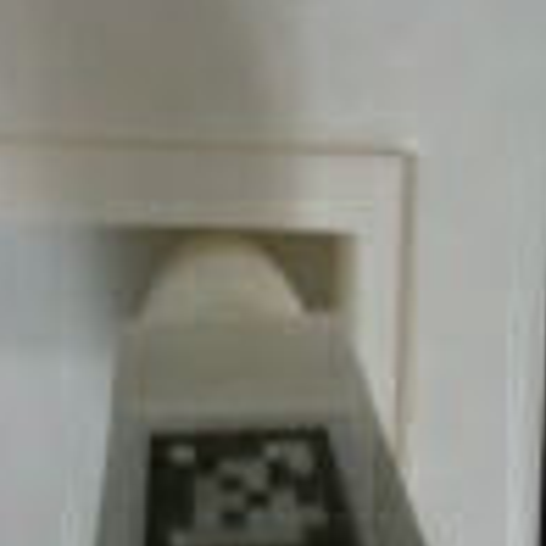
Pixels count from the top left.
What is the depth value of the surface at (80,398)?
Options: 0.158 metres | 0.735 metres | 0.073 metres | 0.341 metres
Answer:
0.158 metres
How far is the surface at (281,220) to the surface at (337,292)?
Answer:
0.012 metres
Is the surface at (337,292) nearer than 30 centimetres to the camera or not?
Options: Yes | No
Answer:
Yes
